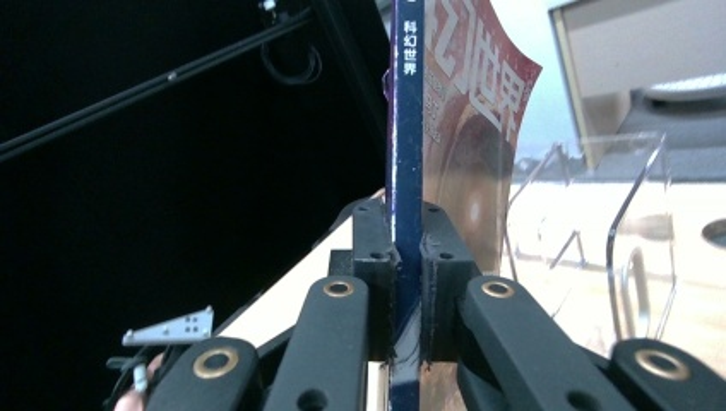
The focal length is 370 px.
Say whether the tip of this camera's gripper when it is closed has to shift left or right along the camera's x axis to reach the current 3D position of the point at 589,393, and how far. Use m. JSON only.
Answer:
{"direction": "right", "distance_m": 0.021}

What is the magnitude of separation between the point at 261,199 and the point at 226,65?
1.729ft

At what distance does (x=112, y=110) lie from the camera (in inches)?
45.00

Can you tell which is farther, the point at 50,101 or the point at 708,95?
the point at 708,95

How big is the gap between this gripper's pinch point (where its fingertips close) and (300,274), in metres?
0.555

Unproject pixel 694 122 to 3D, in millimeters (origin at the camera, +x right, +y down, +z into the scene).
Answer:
(1409, -356, 1561)

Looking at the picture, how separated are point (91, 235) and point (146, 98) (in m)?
0.470

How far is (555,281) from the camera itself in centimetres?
39.0

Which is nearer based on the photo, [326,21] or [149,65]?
[149,65]

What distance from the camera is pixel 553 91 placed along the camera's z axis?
1.482 m

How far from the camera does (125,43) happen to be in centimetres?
116.8

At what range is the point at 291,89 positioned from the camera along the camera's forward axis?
62.20 inches

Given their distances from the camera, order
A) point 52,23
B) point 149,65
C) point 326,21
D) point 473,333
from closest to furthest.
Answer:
1. point 473,333
2. point 52,23
3. point 149,65
4. point 326,21

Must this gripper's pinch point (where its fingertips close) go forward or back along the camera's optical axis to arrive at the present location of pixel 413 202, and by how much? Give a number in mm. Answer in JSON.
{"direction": "back", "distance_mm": 25}

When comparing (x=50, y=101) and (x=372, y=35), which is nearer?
(x=50, y=101)

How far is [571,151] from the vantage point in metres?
0.354

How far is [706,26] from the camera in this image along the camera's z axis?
1112 mm

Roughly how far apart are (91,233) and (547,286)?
1281mm

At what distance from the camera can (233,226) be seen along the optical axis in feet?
4.782

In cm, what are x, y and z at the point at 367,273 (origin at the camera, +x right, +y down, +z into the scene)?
(0.1, 1.4, 8.1)

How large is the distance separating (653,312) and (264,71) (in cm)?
148.5

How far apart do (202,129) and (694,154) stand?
184.6cm

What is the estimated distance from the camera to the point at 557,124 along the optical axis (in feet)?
5.098

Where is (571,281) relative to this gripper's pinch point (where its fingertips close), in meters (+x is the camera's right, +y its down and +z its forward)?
(0.207, 0.069, 0.268)

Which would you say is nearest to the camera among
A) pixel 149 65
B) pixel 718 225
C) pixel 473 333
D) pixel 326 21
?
pixel 473 333

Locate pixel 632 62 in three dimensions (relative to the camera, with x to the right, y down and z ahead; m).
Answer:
(0.941, -0.499, 1.277)

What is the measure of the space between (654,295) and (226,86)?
1418mm
